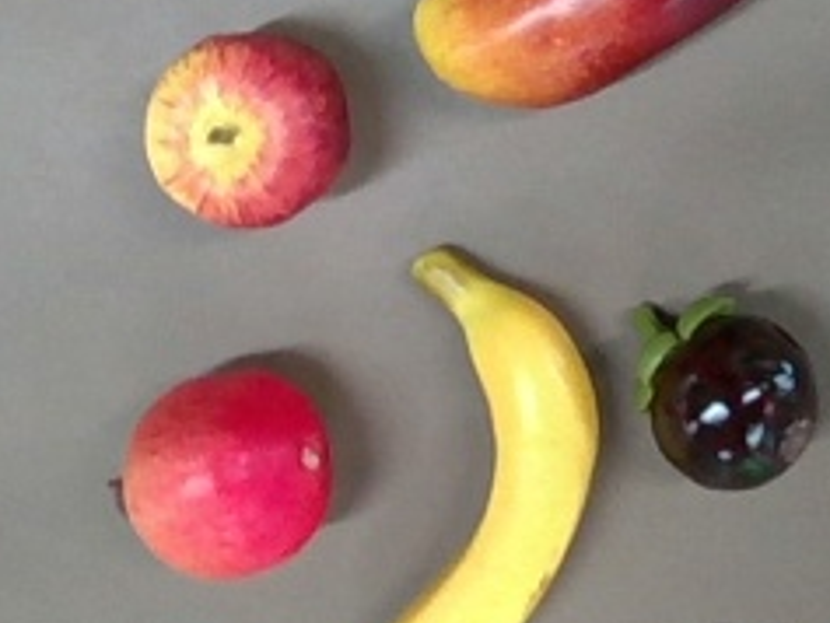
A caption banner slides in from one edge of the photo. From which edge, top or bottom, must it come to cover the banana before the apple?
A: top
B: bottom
B: bottom
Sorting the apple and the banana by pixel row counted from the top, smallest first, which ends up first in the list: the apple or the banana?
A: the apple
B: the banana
A: the apple
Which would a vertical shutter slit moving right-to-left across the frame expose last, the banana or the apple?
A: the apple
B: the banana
A: the apple
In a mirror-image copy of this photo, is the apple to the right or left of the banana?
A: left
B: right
B: right
